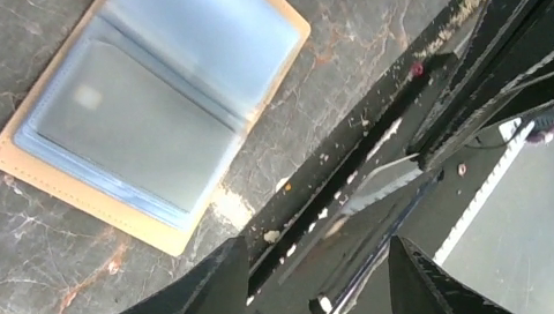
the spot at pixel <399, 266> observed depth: 120mm
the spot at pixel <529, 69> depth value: 149mm
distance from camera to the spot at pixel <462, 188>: 405mm
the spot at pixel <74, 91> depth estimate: 237mm
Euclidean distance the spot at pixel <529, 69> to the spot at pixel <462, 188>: 273mm
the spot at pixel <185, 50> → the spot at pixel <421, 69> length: 192mm
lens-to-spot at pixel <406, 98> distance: 370mm
